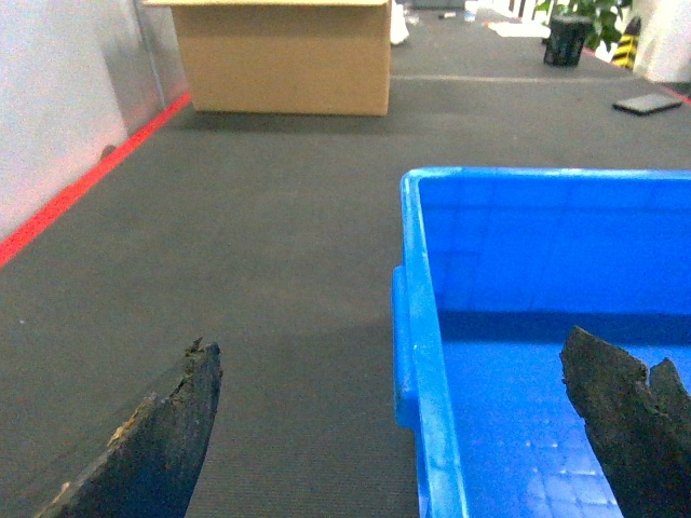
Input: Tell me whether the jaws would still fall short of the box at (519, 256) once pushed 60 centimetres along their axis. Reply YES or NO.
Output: NO.
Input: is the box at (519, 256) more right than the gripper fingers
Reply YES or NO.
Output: YES.
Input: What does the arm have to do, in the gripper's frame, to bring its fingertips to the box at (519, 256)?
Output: Right 14.6 centimetres, down 13.0 centimetres and forward 28.3 centimetres.
